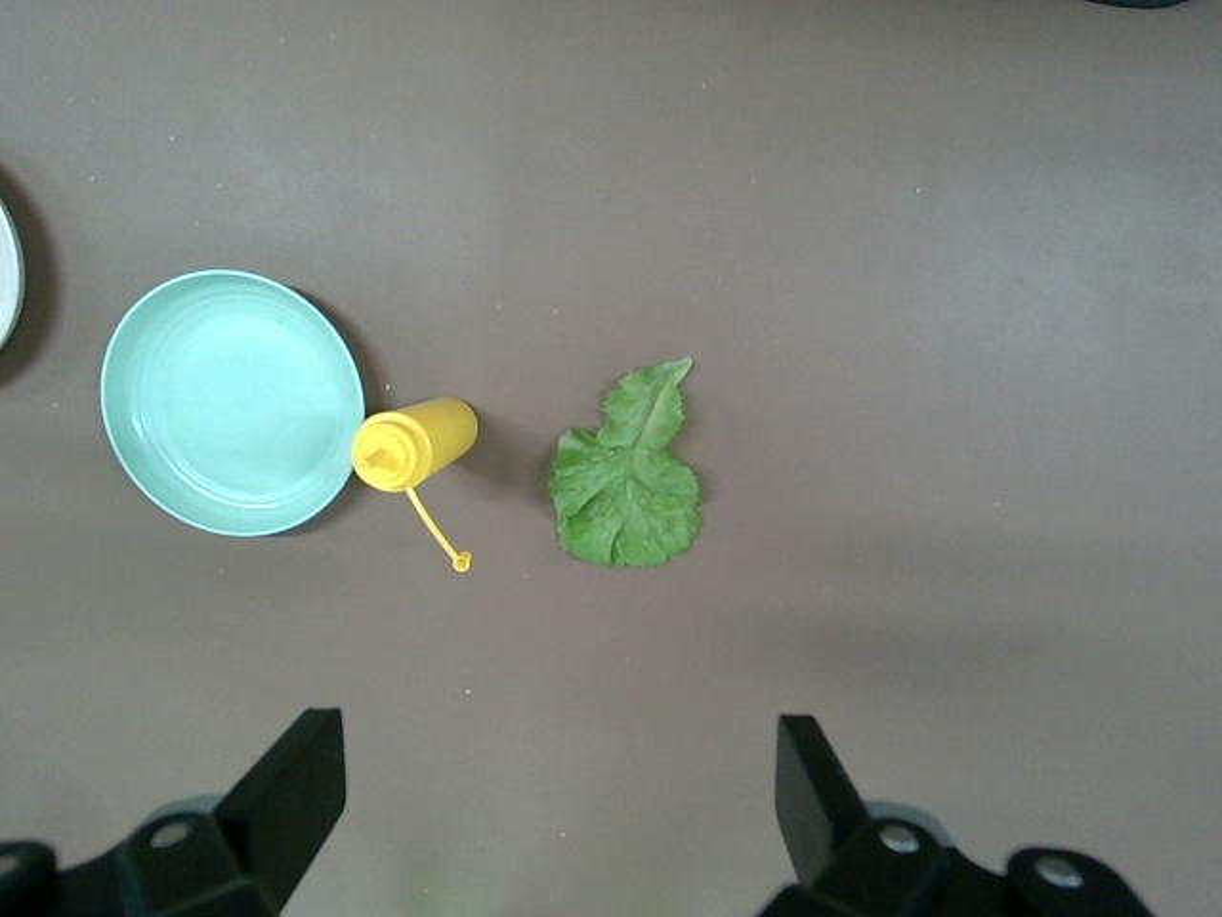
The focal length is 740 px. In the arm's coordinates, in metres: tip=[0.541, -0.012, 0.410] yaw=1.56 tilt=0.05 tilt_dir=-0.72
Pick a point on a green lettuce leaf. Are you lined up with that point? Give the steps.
Green lettuce leaf: pixel (625, 497)
Spot straight below the gripper: (612, 461)
Offset right in the image ≈ 0.009 m
Offset up in the image ≈ -0.028 m
Image right, in the arm's axes = (cos(yaw), sin(yaw)) = (cos(1.56), sin(1.56)) = (0.011, 1.000)
Image up, in the arm's axes = (-sin(yaw), cos(yaw)) = (-1.000, 0.011)
Move = offset right · image right + offset up · image up = 0.009 · (0.011, 1.000) + (-0.028) · (-1.000, 0.011) = (0.028, 0.009) m
Goal = tip + move = (0.541, -0.012) + (0.028, 0.009) = (0.569, -0.003) m
Distance to move = √(0.028² + 0.009²) = 0.029 m
Lined up (within 0.02 m)? 0.029 ≥ 0.02, so no
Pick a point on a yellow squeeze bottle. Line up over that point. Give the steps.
Yellow squeeze bottle: pixel (401, 447)
Spot straight below the gripper: (612, 461)
Offset right in the image ≈ -0.114 m
Offset up in the image ≈ 0.030 m
Image right, in the arm's axes = (cos(yaw), sin(yaw)) = (cos(1.56), sin(1.56)) = (0.011, 1.000)
Image up, in the arm's axes = (-sin(yaw), cos(yaw)) = (-1.000, 0.011)
Move = offset right · image right + offset up · image up = -0.114 · (0.011, 1.000) + 0.030 · (-1.000, 0.011) = (-0.031, -0.114) m
Goal = tip + move = (0.541, -0.012) + (-0.031, -0.114) = (0.510, -0.126) m
Distance to move = √((-0.031)² + (-0.114)²) = 0.118 m
Lined up before the move (within 0.02 m)? 0.118 ≥ 0.02, so no
